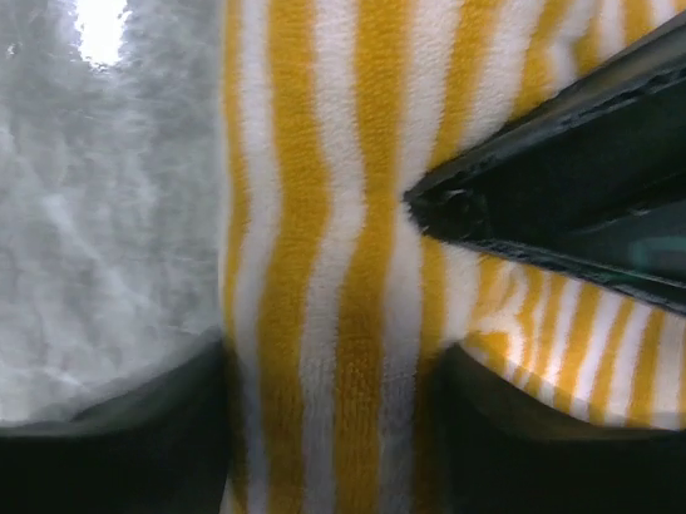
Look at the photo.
1. I want to know how far point (16, 186) is from the camera. (in millimeters) Answer in JSON.
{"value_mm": 137}
2. Out of point (213, 142) and point (494, 173), which one is the farther away? Answer in JSON.
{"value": "point (213, 142)"}
3. depth of point (384, 510)
(in millimeters) Answer in JSON.
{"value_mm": 114}
4. Compare point (211, 98) with point (304, 23): which one is closer to the camera? Answer in JSON.
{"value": "point (304, 23)"}
5. Checking: how far is point (205, 385) from my camera right now, in millimeters? Answer in JSON.
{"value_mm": 94}
